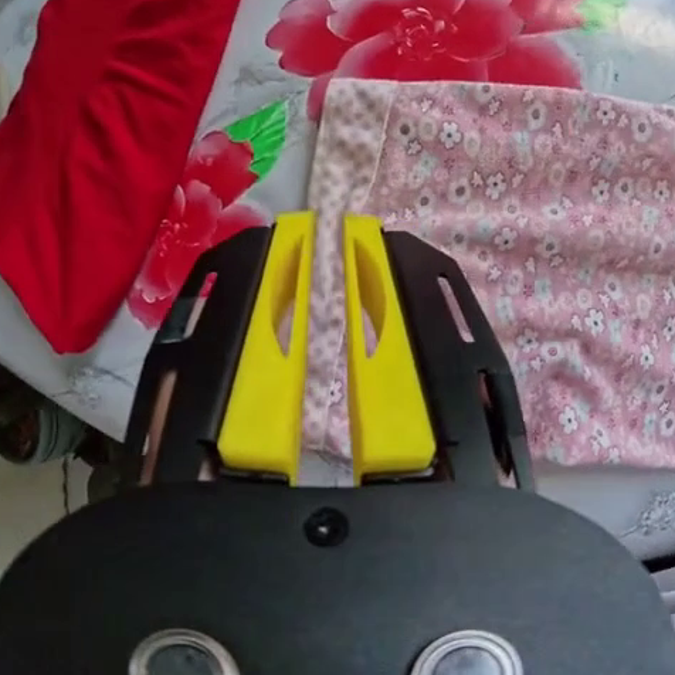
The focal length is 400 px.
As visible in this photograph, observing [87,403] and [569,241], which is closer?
[569,241]

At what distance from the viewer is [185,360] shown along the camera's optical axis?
3.13 inches

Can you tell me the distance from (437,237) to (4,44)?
0.46 meters

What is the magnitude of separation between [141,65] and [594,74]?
29.4cm

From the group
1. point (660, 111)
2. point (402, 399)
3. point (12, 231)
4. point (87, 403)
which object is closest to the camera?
point (402, 399)

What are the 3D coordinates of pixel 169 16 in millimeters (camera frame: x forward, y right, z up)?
(191, -115, 203)

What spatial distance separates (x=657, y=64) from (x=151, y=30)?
34.2cm

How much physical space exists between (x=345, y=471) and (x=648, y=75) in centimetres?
30.5

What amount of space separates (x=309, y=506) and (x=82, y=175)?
0.840 ft

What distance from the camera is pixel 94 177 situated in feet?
0.70

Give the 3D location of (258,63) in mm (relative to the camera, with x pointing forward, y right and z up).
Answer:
(208, -51, 169)

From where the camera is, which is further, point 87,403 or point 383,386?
point 87,403

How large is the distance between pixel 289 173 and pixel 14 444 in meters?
0.85

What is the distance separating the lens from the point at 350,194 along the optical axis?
21.1 centimetres

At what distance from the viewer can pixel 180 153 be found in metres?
0.22

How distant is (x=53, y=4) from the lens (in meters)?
0.21

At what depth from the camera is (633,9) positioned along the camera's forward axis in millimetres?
158

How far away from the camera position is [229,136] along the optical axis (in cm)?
22.0

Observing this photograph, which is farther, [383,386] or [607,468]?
[607,468]

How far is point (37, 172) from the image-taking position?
221 mm

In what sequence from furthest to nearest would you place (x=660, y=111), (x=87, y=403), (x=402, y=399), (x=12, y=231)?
1. (x=87, y=403)
2. (x=12, y=231)
3. (x=660, y=111)
4. (x=402, y=399)

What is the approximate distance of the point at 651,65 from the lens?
0.540 ft

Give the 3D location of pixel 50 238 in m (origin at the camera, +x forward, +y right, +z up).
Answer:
(0.223, -0.194, 0.054)
